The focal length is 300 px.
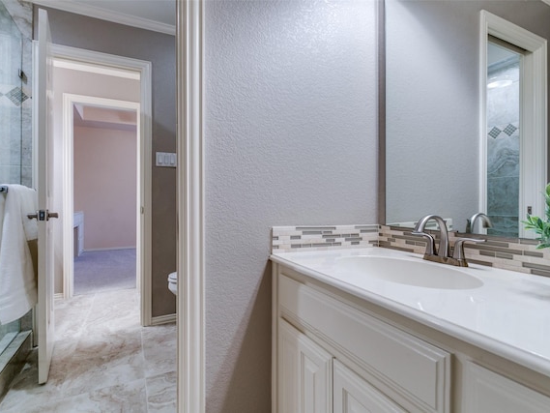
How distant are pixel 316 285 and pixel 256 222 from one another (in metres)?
0.36

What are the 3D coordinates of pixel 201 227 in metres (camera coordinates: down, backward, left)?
(0.07, -1.03, 0.25)

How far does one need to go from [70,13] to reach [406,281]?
2727mm

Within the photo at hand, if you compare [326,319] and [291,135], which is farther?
[291,135]

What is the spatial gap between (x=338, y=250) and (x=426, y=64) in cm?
85

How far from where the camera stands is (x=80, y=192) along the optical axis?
544 centimetres

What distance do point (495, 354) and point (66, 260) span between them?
10.6 ft

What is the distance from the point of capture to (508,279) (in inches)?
30.7

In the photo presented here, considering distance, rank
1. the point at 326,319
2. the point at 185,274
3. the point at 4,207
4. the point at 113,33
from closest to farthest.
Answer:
the point at 326,319 < the point at 185,274 < the point at 4,207 < the point at 113,33

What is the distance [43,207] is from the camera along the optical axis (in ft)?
5.14

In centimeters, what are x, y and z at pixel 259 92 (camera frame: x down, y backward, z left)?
(-43, -112, 6)

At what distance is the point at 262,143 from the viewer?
1.12m

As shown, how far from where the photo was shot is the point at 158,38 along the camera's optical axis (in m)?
2.38

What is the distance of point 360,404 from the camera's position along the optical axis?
2.29 ft

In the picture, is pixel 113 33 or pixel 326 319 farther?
pixel 113 33

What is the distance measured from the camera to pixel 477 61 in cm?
102

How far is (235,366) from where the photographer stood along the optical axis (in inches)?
42.9

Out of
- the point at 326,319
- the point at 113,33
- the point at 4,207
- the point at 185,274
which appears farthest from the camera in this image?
the point at 113,33

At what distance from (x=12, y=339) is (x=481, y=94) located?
2656 millimetres

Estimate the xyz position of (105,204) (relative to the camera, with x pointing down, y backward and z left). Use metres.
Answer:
(-0.03, -5.68, 3.11)

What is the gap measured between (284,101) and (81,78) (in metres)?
2.92

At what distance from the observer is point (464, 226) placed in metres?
1.01

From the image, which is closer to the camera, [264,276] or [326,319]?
[326,319]
